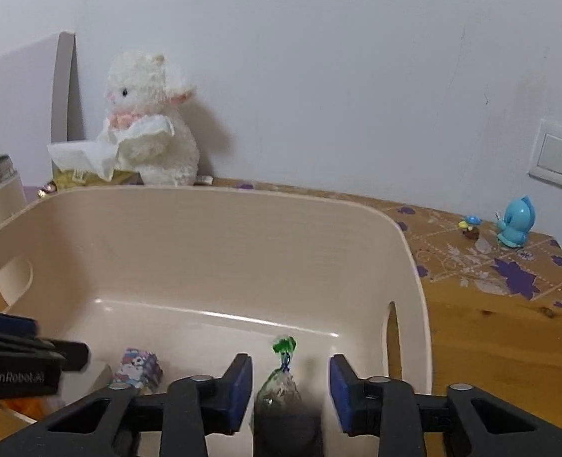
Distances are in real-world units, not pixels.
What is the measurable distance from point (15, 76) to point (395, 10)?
0.70 meters

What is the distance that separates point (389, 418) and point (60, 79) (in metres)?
0.73

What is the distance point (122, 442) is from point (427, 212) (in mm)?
532

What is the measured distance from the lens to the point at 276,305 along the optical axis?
1.011 ft

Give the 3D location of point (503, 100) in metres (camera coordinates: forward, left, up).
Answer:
(0.439, -0.308, 0.191)

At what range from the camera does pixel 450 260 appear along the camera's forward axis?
1.365ft

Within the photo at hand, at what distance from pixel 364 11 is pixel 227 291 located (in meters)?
0.41

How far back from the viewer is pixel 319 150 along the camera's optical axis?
560 mm

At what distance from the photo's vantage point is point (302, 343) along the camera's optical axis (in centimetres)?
29.3

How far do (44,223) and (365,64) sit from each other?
1.439ft

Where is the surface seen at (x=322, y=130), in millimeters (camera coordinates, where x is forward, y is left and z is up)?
(543, -60, 148)

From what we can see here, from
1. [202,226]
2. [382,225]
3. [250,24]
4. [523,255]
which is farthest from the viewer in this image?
[250,24]

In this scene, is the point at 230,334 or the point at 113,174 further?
the point at 113,174

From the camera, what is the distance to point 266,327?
0.31 metres

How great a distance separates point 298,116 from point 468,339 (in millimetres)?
390

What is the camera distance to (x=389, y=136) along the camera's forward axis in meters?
0.52

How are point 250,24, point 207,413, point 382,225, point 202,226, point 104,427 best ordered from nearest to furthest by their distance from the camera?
point 104,427 < point 207,413 < point 382,225 < point 202,226 < point 250,24

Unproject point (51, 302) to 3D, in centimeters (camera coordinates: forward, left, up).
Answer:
(28.9, 21.0, -6.0)

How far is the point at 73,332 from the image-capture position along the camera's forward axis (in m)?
0.30

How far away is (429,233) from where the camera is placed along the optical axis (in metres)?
0.47

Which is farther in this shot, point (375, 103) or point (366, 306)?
point (375, 103)

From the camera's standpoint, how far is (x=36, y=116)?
1.893ft

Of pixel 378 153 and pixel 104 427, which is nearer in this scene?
pixel 104 427
